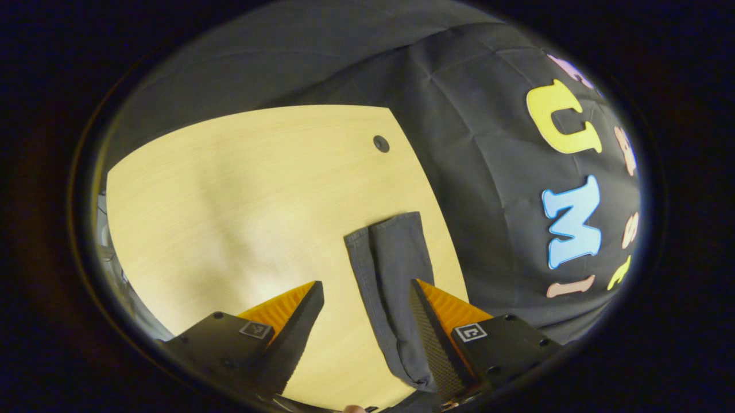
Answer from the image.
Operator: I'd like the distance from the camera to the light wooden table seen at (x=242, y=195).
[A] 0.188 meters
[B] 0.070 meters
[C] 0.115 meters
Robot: [A]
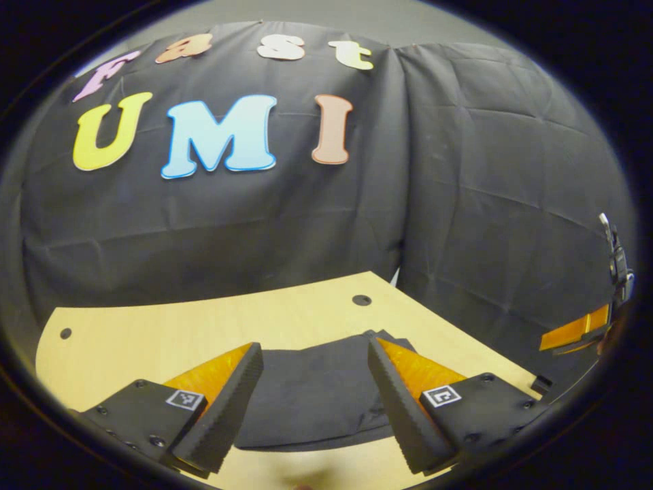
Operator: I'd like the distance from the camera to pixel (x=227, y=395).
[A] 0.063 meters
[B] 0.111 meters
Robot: [A]
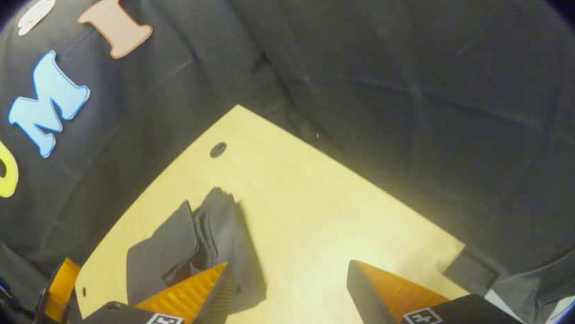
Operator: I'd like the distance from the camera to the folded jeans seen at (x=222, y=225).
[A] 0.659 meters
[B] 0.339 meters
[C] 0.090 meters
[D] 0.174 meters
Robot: [B]
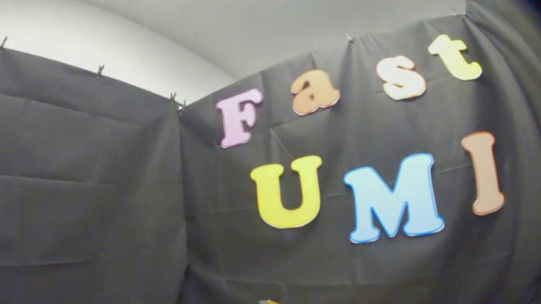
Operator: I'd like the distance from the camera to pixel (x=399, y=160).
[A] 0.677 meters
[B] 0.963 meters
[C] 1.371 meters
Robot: [C]
